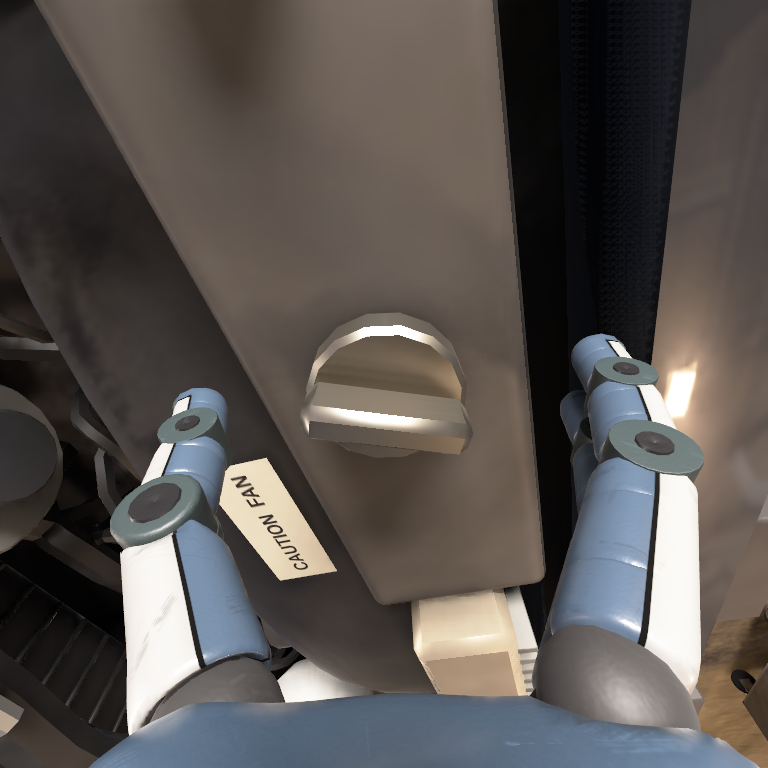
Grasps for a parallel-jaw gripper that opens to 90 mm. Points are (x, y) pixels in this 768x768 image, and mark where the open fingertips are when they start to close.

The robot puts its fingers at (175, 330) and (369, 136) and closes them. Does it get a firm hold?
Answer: No

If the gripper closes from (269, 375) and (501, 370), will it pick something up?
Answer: Yes

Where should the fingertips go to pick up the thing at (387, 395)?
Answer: [[269, 359], [499, 392]]

